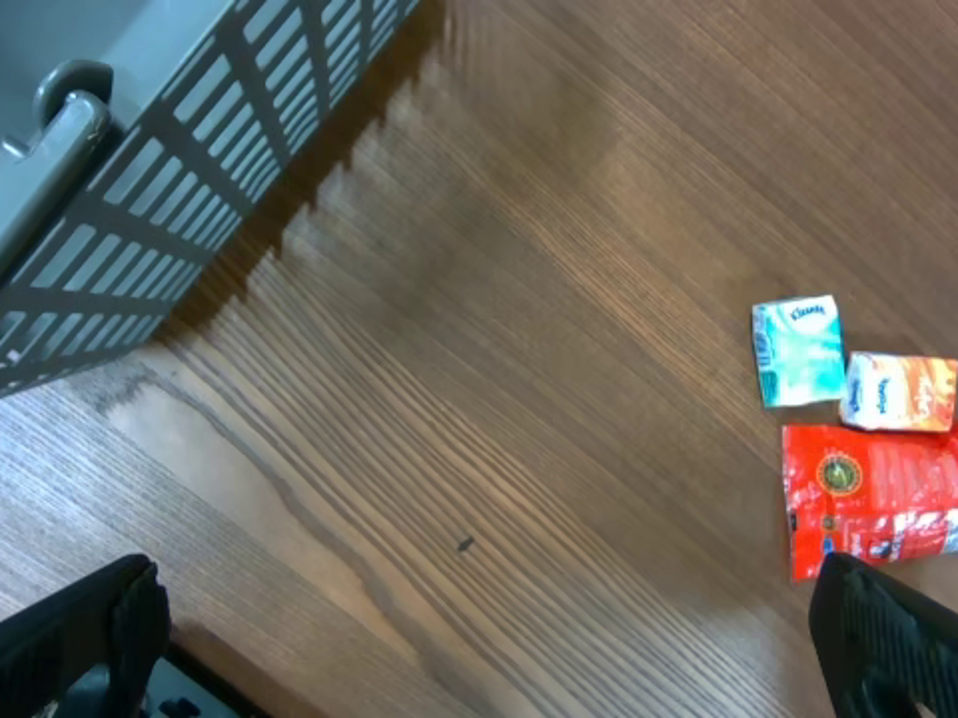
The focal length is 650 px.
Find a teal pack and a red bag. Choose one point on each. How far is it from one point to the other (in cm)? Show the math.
Teal pack: at (797, 322), depth ≈ 43.8 cm
Red bag: at (891, 491), depth ≈ 44.6 cm
Offset in the image plane ≈ 13.6 cm
Depth offset = 44.6 - 43.8 = 0.8 cm
Total distance = sqrt(offset in the image plane^2 + depth offset^2) = sqrt(13.6^2 + 0.8^2) = 13.6 cm
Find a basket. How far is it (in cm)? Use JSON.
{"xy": [34, 248], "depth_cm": 19.0}
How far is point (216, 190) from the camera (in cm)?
29.3
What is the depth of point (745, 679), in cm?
46.7
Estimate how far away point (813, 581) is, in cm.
47.3
